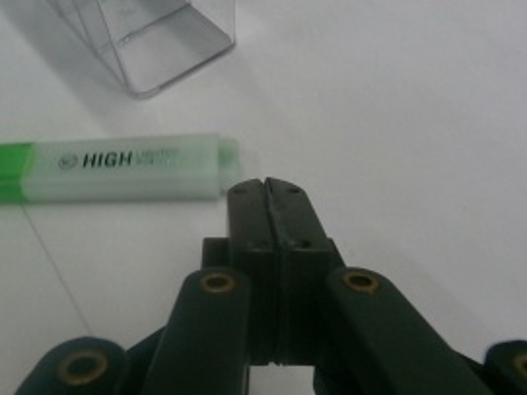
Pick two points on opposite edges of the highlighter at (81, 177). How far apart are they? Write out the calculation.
Real size ≈ 2.3 cm
Endpoints: (80, 140), (82, 199)
Apparent size = √((82 - 80)² + (199 - 140)²) = 59 px
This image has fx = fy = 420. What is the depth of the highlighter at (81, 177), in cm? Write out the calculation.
Depth = focal length · real size / apparent size = 420 · 2.3 / 59 = 16.4 cm
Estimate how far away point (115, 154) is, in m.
0.161
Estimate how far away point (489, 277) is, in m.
0.140
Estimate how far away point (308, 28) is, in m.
0.211
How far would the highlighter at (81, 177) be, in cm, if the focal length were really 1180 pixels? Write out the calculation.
Depth = focal length · real size / apparent size = 1180 · 2.3 / 59 = 46.0 cm
